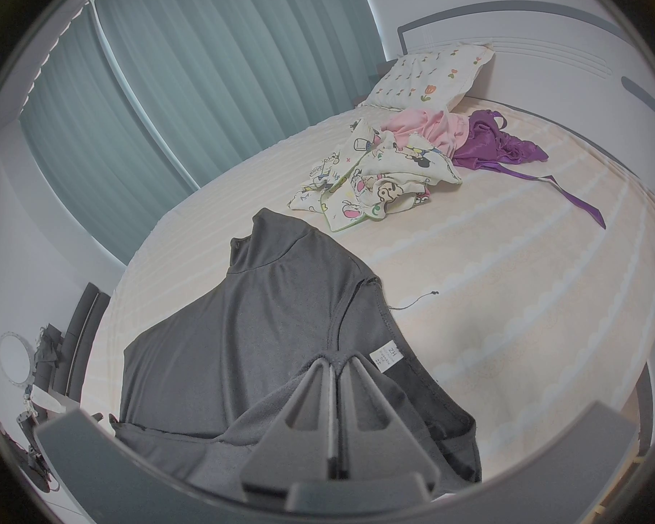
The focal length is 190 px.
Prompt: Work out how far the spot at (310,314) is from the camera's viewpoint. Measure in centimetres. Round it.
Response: 22 centimetres

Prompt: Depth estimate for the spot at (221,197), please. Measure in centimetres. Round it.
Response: 68 centimetres

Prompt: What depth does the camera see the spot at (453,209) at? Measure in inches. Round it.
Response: 10 inches

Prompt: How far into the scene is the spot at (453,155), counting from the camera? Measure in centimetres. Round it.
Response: 30 centimetres

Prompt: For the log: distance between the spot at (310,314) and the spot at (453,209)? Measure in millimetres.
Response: 256 millimetres

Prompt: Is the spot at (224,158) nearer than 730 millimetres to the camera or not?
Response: no

